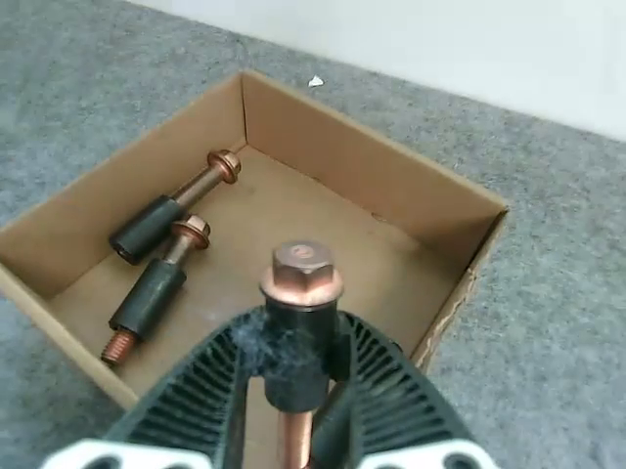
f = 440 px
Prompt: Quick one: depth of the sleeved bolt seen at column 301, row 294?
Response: 10.0 centimetres

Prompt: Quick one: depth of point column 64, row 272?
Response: 20.0 centimetres

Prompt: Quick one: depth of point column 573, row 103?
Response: 29.3 centimetres

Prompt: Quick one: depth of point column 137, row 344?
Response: 19.3 centimetres

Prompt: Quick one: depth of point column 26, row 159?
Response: 25.9 centimetres

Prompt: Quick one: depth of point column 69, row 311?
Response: 20.1 centimetres

